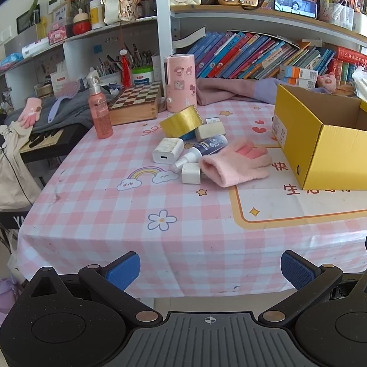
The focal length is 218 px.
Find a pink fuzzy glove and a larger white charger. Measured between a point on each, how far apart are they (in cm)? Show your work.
Pink fuzzy glove: at (237, 165), depth ≈ 34.6 cm
Larger white charger: at (168, 150), depth ≈ 36.7 cm
Gap across the image ≈ 12.1 cm
Depth gap = 36.7 − 34.6 = 2.1 cm
Total distance = √(gap across the image² + depth gap²) = √(12.1² + 2.1²) = 12.3 cm
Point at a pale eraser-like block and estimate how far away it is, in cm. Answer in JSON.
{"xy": [210, 131], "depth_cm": 40.7}
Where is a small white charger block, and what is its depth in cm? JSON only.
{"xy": [191, 173], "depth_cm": 32.8}
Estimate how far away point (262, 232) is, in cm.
27.5
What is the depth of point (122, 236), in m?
0.268
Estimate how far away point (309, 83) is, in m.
0.682
